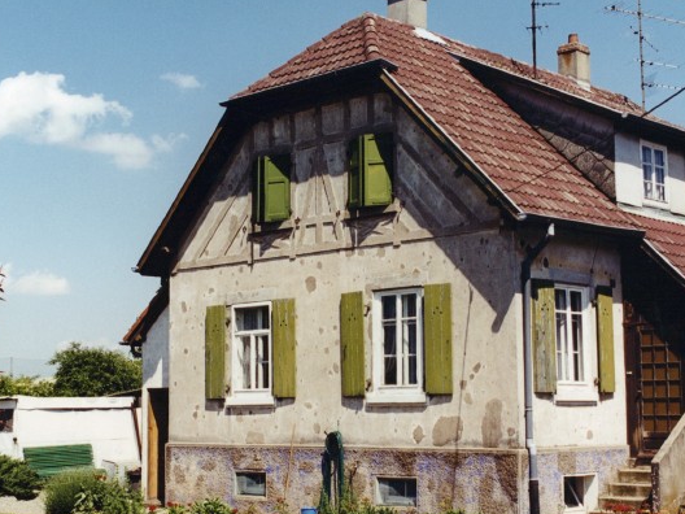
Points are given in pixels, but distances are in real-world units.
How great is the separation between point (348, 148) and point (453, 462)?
573 centimetres

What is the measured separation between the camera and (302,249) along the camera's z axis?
2012 cm

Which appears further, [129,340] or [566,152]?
[129,340]

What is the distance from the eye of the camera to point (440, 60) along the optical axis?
21349 mm

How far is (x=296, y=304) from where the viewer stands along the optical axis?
20091mm

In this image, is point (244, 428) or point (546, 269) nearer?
point (546, 269)

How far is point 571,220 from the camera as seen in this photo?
56.7 feet

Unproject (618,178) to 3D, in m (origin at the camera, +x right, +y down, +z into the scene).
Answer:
(4.78, -1.36, 19.46)

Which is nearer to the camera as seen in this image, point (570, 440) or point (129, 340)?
point (570, 440)

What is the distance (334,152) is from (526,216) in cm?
456

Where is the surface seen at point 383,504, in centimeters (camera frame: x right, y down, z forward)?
(66, 401, 1832)

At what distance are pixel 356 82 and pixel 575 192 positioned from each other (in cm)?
418

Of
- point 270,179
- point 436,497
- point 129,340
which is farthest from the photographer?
point 129,340

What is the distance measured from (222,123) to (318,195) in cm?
257

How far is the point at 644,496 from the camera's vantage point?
17.6m

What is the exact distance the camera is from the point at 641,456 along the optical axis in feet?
61.0

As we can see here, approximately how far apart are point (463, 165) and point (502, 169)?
736 mm

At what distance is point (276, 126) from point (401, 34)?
309 cm

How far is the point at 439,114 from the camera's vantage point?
60.0 ft

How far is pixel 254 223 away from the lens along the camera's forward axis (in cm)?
2100

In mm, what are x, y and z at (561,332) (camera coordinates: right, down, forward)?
(3518, 1221, 18085)

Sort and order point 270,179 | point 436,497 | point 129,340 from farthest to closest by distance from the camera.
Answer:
point 129,340 > point 270,179 > point 436,497

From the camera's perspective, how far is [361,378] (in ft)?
61.3
